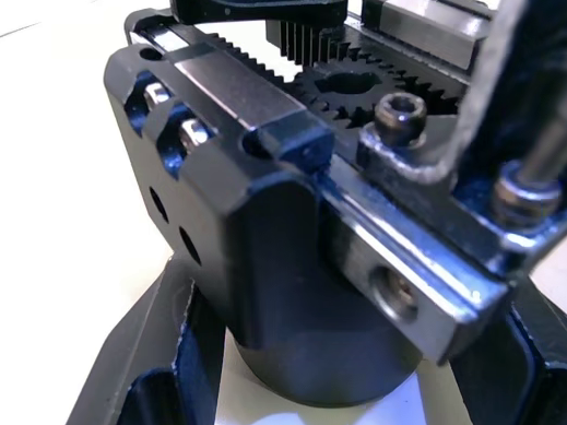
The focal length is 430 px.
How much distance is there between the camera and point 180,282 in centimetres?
7.1

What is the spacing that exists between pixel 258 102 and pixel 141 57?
25 mm

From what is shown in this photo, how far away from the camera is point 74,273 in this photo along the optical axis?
111 mm

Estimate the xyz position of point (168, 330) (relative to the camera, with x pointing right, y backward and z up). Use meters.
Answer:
(-0.017, -0.064, -0.018)

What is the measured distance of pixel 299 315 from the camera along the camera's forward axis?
0.210 ft

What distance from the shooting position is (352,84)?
6.7 centimetres

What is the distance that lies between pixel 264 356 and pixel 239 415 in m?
0.018

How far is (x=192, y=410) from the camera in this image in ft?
0.213

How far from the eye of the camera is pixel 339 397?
8.1cm

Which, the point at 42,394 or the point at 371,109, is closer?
the point at 371,109

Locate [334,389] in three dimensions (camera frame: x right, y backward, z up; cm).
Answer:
(1.0, -8.1, -3.4)

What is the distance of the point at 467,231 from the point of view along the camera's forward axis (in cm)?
5.3

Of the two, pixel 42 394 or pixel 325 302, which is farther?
pixel 42 394

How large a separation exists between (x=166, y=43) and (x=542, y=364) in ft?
0.250

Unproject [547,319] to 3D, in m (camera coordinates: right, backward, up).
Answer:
(0.040, -0.063, -0.016)

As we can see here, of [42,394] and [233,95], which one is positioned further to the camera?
[42,394]

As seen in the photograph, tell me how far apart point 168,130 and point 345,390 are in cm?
5.7

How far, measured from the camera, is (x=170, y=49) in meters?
0.070

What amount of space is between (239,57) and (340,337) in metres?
0.051

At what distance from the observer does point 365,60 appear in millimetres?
69

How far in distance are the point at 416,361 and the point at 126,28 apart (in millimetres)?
80
